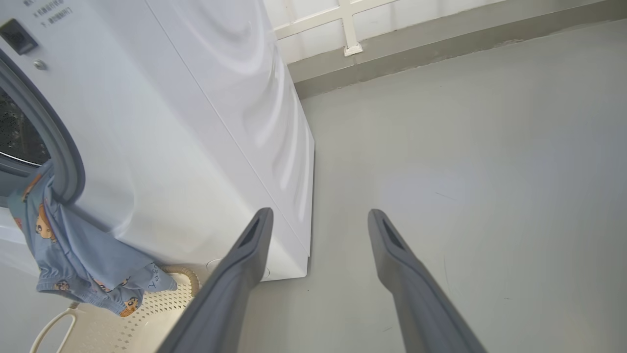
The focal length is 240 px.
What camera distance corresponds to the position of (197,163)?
0.733 feet

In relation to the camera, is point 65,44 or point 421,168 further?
point 421,168

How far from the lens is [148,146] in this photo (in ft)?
0.699

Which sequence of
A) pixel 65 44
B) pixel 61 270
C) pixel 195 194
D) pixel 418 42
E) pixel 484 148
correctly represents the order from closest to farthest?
pixel 65 44 < pixel 195 194 < pixel 61 270 < pixel 484 148 < pixel 418 42

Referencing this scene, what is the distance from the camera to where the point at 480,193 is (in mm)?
421

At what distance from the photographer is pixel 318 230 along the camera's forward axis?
1.605ft

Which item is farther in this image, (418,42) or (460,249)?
(418,42)

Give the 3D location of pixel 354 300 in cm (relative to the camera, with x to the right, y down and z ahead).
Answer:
(6.4, 19.4, 37.4)

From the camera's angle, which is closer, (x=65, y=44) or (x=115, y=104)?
(x=65, y=44)

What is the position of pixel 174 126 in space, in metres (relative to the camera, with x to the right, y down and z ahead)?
(-0.114, -0.041, 0.196)

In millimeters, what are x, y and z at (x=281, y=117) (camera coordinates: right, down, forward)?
(-57, -104, 433)

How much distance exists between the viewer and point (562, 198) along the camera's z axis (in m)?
0.364

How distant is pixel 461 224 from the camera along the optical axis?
397 mm

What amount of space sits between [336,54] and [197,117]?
0.837 m

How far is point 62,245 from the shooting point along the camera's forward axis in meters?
0.296

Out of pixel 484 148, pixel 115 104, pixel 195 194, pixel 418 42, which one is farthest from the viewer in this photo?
pixel 418 42

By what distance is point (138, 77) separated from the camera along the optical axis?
16.8 centimetres

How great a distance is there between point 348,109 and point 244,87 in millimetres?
499

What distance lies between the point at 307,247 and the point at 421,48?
2.364 feet

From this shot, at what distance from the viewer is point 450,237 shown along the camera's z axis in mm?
388

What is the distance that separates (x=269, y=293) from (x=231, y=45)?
397mm

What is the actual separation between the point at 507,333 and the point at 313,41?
0.963m

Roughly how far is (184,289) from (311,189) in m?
0.313
